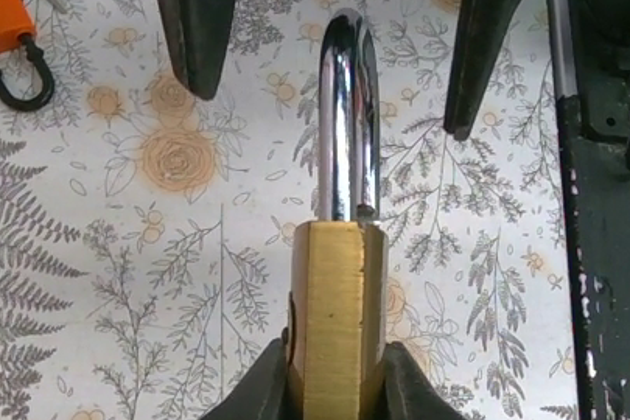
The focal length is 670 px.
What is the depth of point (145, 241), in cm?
36.9
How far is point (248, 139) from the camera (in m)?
0.396
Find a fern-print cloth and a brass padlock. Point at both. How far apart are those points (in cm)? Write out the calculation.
Fern-print cloth: at (13, 279), depth ≈ 35.3 cm
Brass padlock: at (338, 282), depth ≈ 10.4 cm
Offset in the image plane ≈ 17.6 cm
Depth offset = 35.3 - 10.4 = 24.9 cm
Distance = √(offset in the image plane² + depth offset²) = √(17.6² + 24.9²) = 30.5 cm
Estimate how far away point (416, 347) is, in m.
0.375
